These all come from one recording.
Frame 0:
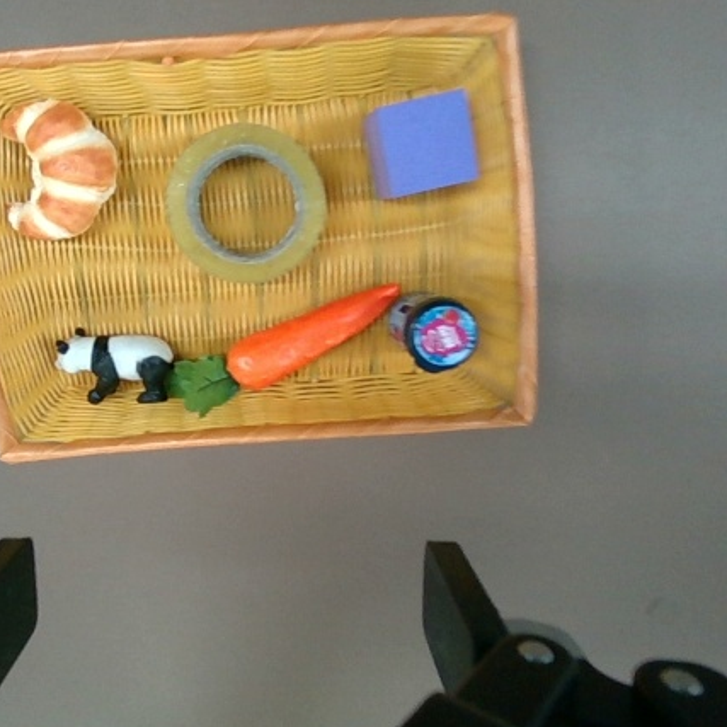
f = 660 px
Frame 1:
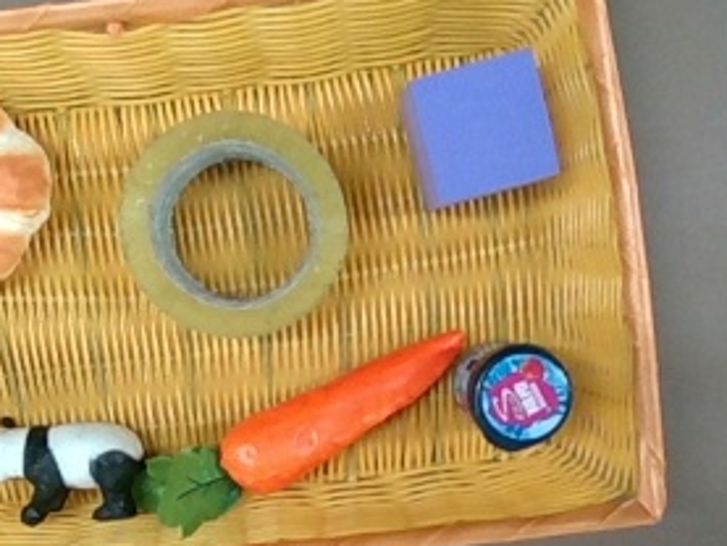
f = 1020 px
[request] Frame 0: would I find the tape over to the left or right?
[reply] Left.
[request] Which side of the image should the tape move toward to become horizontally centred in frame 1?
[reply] Right.
